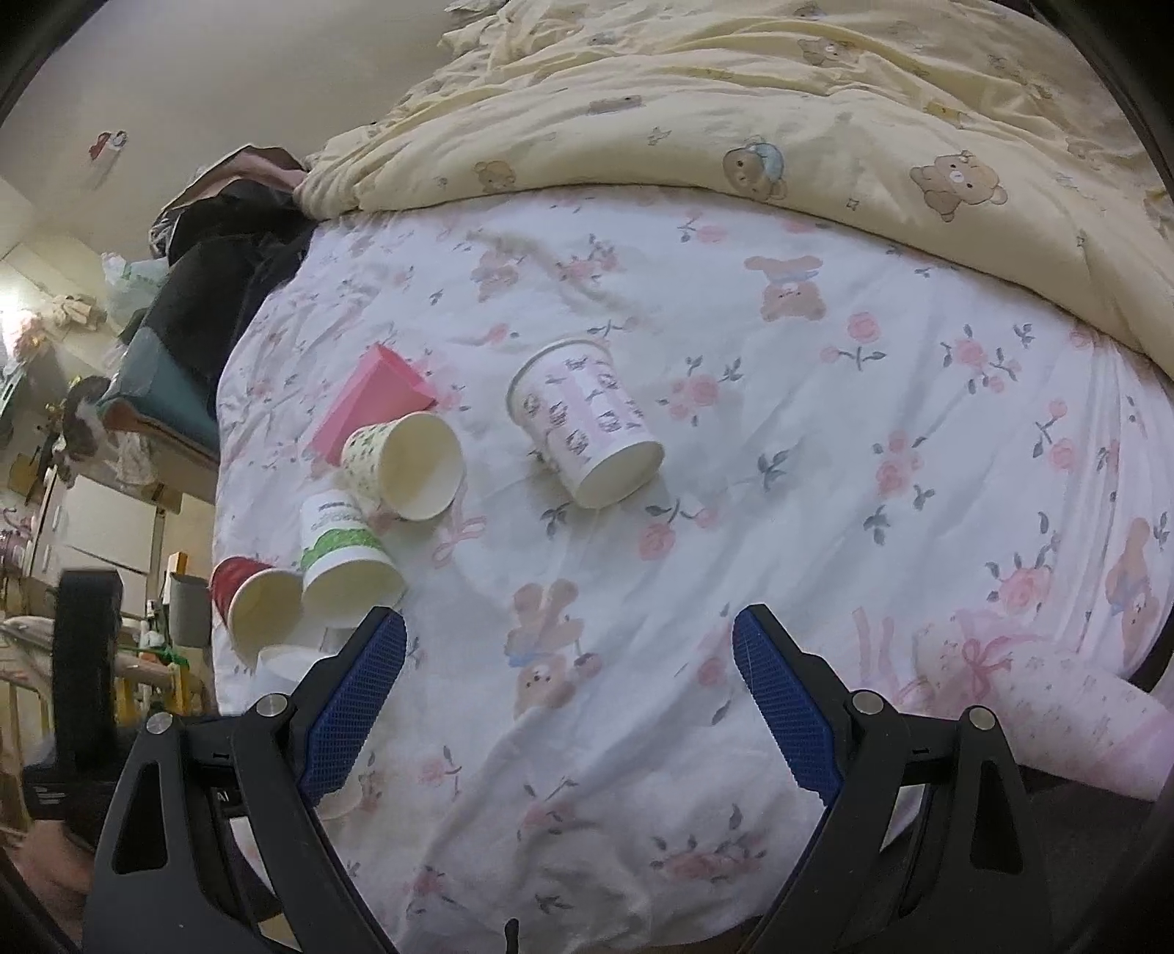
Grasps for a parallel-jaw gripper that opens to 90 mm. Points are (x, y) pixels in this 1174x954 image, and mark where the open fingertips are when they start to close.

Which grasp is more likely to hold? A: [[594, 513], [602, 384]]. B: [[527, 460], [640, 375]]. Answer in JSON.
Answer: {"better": "B", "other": "finger_hits_object"}

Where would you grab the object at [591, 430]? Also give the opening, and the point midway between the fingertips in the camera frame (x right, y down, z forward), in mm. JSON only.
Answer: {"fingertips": [[531, 470], [647, 381]], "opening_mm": 80, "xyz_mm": [11, -34, 242]}

